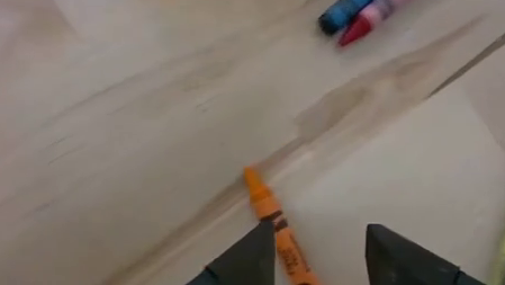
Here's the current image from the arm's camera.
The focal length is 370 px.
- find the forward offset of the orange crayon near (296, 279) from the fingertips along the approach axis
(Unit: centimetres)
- 1.0 centimetres
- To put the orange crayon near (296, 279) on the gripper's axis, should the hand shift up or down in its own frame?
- down
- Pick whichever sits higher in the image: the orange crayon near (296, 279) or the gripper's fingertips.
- the gripper's fingertips
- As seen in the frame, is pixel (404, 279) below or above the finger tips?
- below
